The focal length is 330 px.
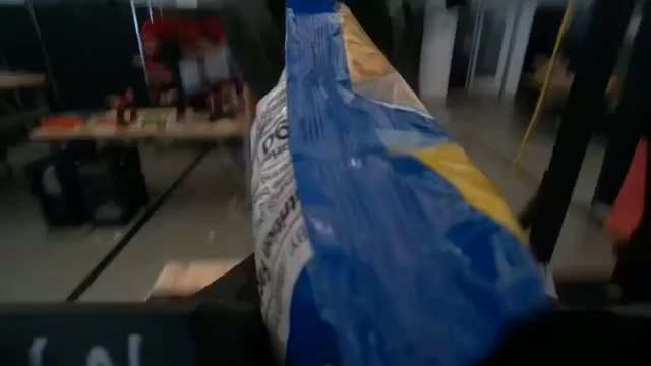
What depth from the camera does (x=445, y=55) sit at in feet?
16.304

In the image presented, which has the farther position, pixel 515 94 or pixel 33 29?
pixel 515 94

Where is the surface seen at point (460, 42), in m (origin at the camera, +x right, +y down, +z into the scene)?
(2.054, -2.238, 5.072)

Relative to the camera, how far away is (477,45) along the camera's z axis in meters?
5.046

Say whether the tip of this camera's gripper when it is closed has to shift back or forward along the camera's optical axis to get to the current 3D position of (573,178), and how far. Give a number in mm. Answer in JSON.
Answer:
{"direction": "forward", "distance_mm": 422}

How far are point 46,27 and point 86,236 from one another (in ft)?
8.071

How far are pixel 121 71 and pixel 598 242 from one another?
15.807ft

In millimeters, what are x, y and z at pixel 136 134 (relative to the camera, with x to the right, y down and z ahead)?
(-1494, -405, 2559)

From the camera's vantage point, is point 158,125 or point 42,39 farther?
point 42,39

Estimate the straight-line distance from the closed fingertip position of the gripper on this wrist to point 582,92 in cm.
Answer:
54.6

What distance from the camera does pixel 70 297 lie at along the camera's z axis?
190.0 cm

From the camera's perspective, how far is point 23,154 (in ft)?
10.283

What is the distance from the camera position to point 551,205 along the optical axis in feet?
1.827

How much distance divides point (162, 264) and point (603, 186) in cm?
347.9

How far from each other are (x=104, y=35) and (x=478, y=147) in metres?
4.469

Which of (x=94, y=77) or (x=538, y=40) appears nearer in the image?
(x=94, y=77)

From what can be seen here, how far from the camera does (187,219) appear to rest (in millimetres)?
2714

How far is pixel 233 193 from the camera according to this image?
3.151 m

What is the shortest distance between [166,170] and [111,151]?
997mm

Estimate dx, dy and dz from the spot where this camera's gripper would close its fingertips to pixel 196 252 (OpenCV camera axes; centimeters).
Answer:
(-92.3, 44.3, 218.0)

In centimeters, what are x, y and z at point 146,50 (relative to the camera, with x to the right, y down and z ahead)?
(-200.4, -150.9, 361.6)

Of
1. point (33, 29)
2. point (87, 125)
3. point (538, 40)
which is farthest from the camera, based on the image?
point (538, 40)

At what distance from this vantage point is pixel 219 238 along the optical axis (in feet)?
8.043

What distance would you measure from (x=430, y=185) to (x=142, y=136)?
115.16 inches

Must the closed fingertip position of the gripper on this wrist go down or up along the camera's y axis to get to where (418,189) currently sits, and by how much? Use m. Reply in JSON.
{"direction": "up", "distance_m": 0.018}

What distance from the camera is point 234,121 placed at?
289.4cm

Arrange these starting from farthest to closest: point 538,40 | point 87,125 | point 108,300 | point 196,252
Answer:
point 538,40
point 87,125
point 196,252
point 108,300
